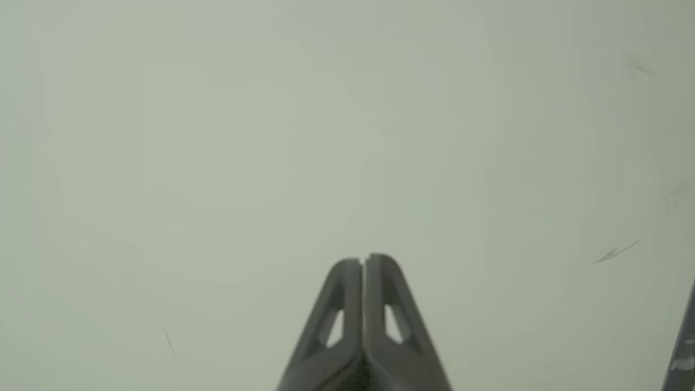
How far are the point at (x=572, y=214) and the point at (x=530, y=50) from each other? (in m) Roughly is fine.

Taking depth into account, the point at (x=572, y=214) and the point at (x=530, y=50) are 0.23 metres apart.

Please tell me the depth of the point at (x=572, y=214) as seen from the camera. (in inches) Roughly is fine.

The depth of the point at (x=572, y=214) is 31 inches.

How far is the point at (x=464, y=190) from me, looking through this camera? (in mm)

In camera coordinates, the point at (x=464, y=190) has a depth of 785 millimetres.

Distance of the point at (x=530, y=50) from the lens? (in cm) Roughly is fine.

Looking through the camera, the point at (x=530, y=50) is about 73 centimetres away.

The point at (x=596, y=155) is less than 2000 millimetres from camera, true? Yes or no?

Yes.

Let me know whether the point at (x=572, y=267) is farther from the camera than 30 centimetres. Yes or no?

Yes.

